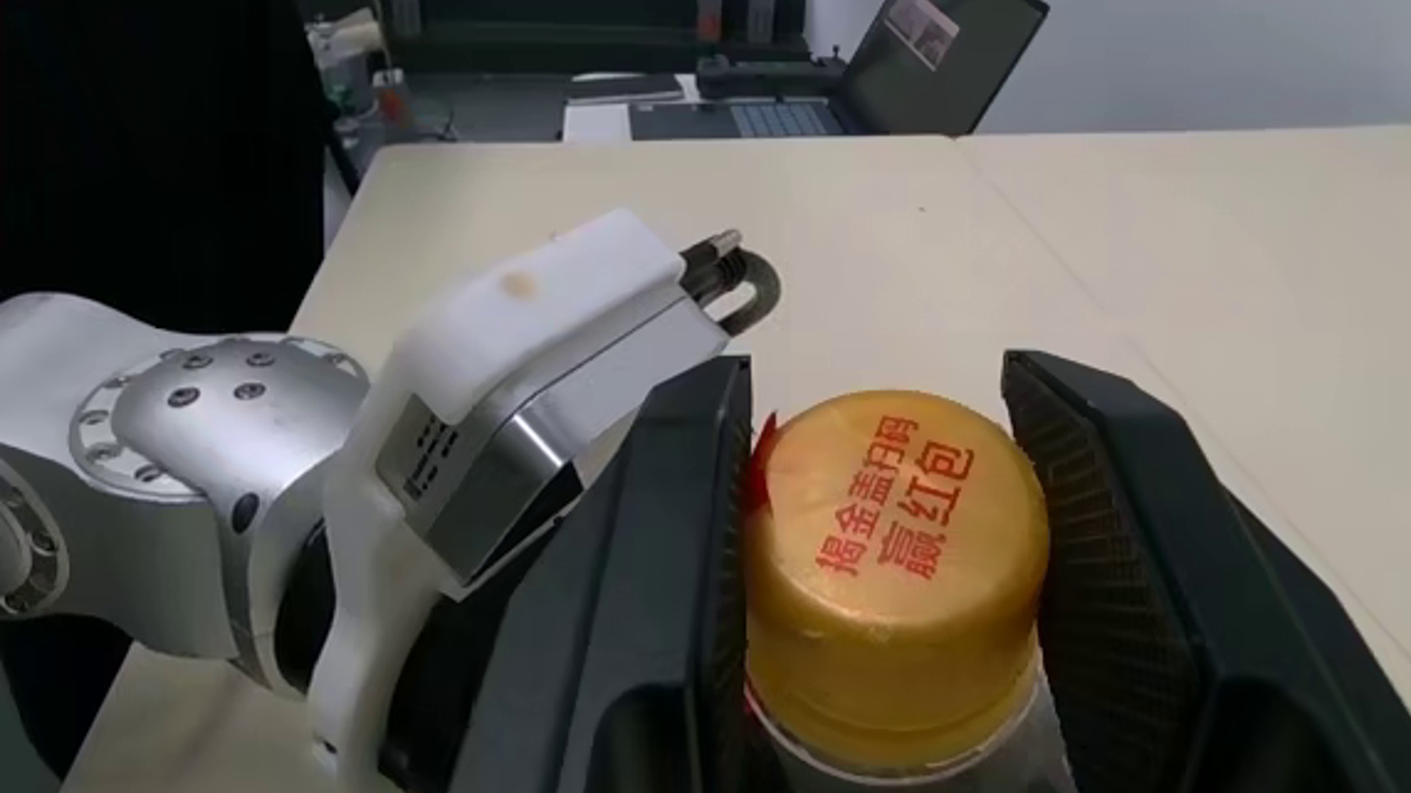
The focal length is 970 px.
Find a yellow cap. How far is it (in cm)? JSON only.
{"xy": [898, 539], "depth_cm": 8.2}
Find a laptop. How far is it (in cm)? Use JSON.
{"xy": [952, 30], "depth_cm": 97.4}
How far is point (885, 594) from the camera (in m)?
0.078
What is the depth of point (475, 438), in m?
0.129
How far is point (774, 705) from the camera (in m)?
0.083
